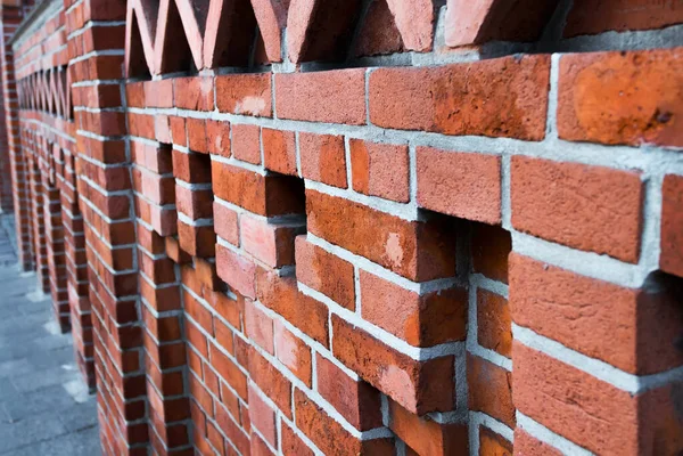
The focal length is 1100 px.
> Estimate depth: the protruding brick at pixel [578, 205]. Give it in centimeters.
It's 83.9 centimeters away.
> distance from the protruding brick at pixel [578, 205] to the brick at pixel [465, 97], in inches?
About 6.3 inches, straight-line.
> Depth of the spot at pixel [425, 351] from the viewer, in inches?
Approximately 42.0 inches.
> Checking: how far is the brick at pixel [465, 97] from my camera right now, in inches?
Approximately 37.2 inches.
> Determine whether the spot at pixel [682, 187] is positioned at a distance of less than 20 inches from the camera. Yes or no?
no
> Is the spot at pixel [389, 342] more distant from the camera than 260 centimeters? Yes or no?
no
